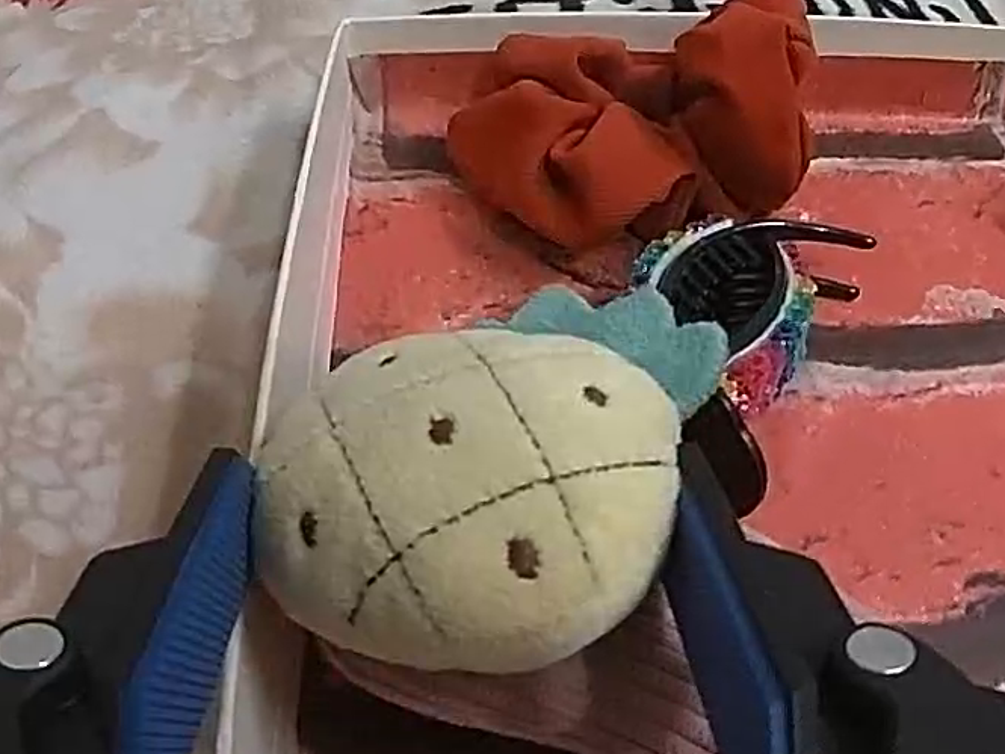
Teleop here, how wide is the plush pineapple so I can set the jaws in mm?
Best guess: 53 mm.
